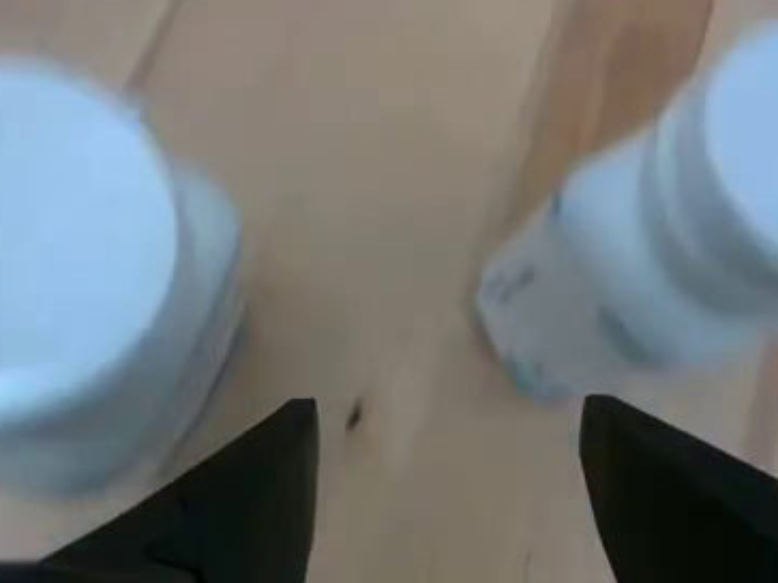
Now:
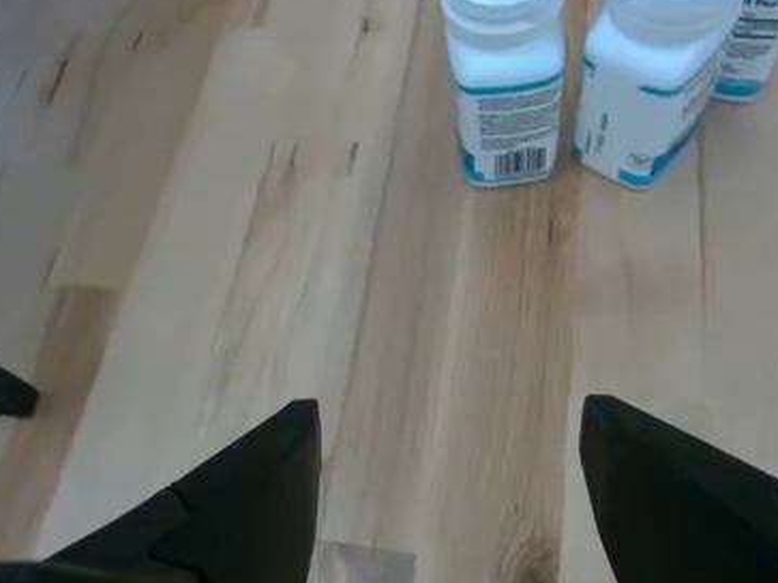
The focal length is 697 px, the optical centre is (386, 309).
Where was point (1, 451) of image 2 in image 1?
out of view
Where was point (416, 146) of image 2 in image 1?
out of view
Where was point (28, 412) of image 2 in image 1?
out of view
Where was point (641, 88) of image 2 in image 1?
moved
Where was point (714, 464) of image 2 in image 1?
on the gripper
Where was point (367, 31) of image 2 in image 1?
out of view
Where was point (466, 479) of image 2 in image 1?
out of view
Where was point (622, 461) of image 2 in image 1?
on the gripper
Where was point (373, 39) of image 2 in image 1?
out of view
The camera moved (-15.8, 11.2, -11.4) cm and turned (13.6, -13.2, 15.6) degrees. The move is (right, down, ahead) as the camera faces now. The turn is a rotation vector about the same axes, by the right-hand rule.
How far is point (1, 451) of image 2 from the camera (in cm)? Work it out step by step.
In image 1: out of view, so can't triangulate
Estimated depth ≈ 25.5 cm
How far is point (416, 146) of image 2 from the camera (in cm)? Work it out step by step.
In image 1: out of view, so can't triangulate
Estimated depth ≈ 29.0 cm
